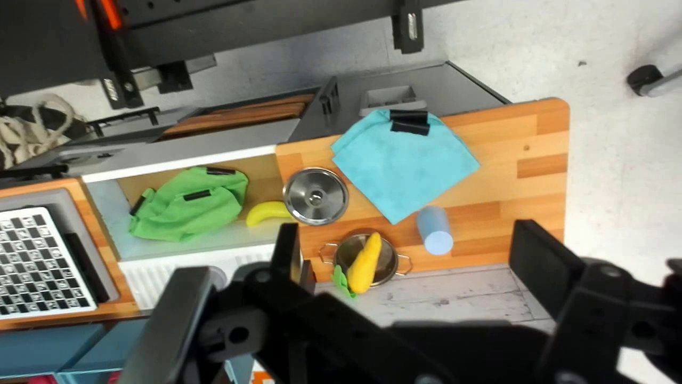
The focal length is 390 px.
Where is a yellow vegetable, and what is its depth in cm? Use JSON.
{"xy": [363, 268], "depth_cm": 57.7}
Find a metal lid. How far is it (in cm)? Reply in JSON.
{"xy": [316, 192], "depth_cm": 59.2}
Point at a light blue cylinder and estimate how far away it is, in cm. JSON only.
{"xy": [432, 216], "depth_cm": 56.5}
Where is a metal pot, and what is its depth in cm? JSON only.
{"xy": [351, 246], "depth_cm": 61.3}
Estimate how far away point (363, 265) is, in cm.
57.7
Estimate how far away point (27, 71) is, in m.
0.414
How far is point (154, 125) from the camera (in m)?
1.083
